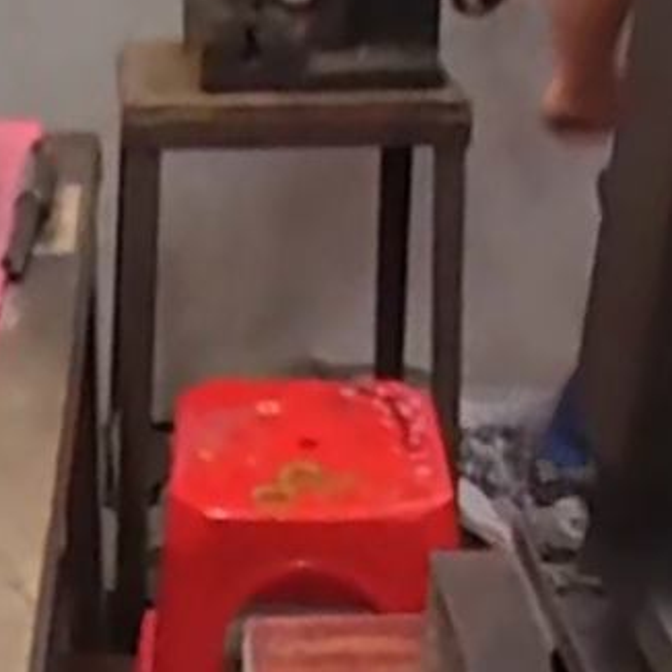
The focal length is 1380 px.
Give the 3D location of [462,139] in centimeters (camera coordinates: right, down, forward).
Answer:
(15.6, -24.5, 175.0)

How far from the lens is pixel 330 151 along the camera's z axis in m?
1.806

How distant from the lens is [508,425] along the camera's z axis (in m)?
2.259

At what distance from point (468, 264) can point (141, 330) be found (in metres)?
0.493

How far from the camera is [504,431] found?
227.4 centimetres

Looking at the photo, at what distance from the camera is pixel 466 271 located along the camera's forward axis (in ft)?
6.522

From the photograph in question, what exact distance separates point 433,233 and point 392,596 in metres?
0.679

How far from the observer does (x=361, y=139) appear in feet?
5.675

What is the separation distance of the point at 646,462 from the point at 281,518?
788mm

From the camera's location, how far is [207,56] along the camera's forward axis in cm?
159.0

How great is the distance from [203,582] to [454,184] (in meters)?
0.706

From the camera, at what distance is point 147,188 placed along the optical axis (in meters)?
1.679

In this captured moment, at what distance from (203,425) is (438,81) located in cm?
56.8

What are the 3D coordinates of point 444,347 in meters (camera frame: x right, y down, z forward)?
(0.164, 0.018, 2.139)

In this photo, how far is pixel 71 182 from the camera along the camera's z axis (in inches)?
51.97

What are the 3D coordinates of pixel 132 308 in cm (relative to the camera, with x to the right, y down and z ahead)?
(-26.1, -3.6, 175.2)

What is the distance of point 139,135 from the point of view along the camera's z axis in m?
1.632

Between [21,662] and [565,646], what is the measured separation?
27.6 centimetres
